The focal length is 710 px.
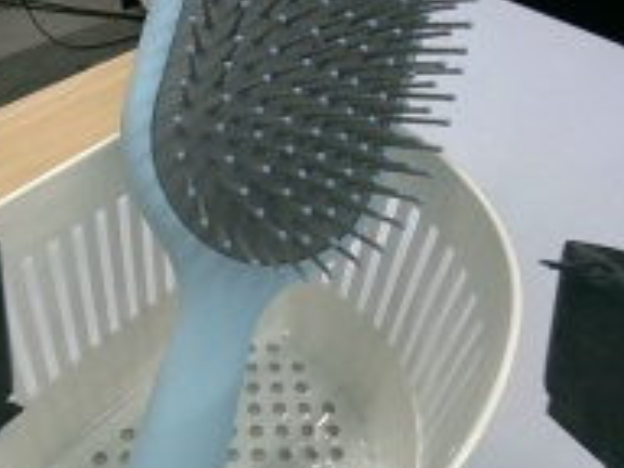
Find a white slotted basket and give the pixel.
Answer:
[443, 329]

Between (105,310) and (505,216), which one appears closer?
(105,310)

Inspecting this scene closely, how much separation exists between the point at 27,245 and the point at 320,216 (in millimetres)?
75

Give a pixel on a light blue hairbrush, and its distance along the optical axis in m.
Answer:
(251, 167), 0.156 m

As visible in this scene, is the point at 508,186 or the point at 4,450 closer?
the point at 4,450

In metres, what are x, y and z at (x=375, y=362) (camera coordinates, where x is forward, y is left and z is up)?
(0.238, -0.020, -0.042)

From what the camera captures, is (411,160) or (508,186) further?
(508,186)

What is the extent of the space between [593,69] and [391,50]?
322mm

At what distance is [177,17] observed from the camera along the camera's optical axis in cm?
15.1

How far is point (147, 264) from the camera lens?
0.719ft

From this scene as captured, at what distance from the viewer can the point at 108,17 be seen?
1.798 m

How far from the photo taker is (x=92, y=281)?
0.662 ft

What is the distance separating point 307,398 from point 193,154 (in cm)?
12.4

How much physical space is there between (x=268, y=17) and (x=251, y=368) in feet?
0.480

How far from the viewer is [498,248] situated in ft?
0.555

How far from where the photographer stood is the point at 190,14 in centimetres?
14.8

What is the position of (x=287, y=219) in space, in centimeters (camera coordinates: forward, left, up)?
(16.4, 0.6, 0.3)

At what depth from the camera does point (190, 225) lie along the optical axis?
15.8 cm

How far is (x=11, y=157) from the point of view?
0.366m
